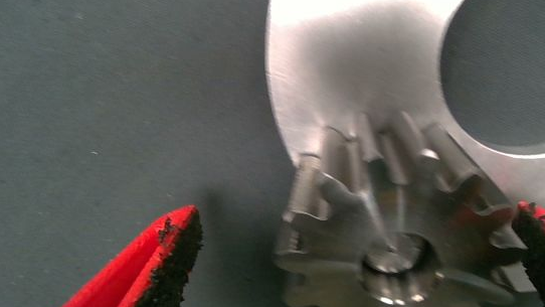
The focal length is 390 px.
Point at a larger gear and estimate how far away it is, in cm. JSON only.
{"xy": [396, 234], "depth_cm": 7.8}
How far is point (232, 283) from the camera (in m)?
0.124
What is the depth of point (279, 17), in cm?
9.4
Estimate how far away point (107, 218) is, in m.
0.116
